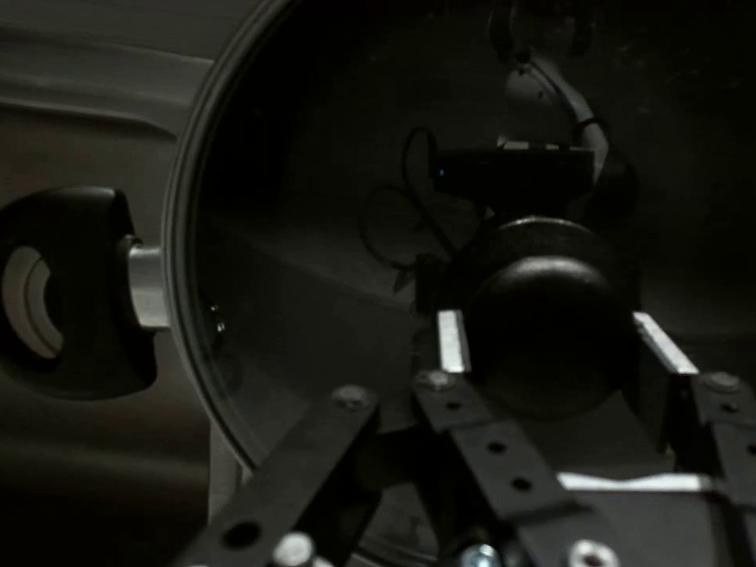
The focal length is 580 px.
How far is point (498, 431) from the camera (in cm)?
10.1
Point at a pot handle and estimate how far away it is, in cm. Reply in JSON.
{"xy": [71, 221], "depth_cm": 20.7}
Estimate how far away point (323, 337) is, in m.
0.243
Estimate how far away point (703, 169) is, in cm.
22.3
